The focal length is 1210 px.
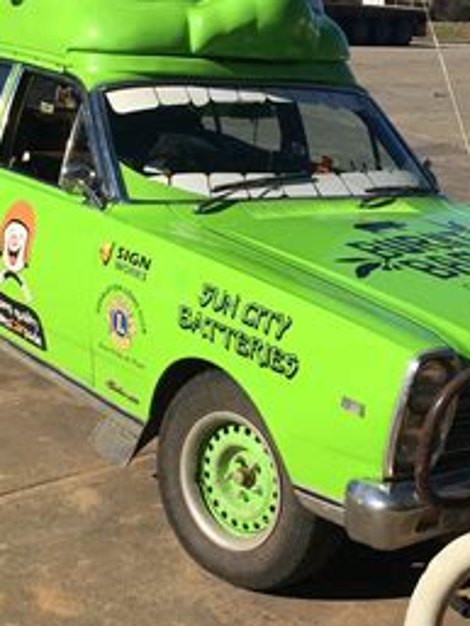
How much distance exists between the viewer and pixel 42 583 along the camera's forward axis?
3.98m

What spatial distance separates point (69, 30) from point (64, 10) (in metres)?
0.11

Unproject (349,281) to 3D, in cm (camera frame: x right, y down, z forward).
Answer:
(36, -10, 384)

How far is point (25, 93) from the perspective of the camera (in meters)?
5.23

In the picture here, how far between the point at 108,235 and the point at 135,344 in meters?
0.44

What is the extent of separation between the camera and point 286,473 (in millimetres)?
3706

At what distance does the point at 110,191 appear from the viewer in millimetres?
4560

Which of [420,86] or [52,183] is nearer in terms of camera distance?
[52,183]

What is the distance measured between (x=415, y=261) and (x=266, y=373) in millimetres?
774

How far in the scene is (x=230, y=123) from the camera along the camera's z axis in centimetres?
506

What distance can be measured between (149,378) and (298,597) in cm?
89

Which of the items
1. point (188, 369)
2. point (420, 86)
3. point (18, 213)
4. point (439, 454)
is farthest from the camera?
point (420, 86)

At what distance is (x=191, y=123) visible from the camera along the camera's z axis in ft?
16.3

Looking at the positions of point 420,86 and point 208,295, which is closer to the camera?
point 208,295

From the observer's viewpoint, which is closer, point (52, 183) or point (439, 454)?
point (439, 454)

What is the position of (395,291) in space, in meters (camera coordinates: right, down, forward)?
(0.50, -0.07, 3.77)

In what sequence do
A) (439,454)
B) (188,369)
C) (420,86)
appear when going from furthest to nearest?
(420,86), (188,369), (439,454)

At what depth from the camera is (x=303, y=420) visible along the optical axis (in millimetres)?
3545

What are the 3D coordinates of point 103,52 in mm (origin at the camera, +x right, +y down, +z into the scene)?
(-555, -1101, 5066)

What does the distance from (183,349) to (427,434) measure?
1.13 metres

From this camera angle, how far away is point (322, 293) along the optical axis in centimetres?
369

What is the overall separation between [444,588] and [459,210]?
11.0 feet

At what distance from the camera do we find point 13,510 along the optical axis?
4.51m
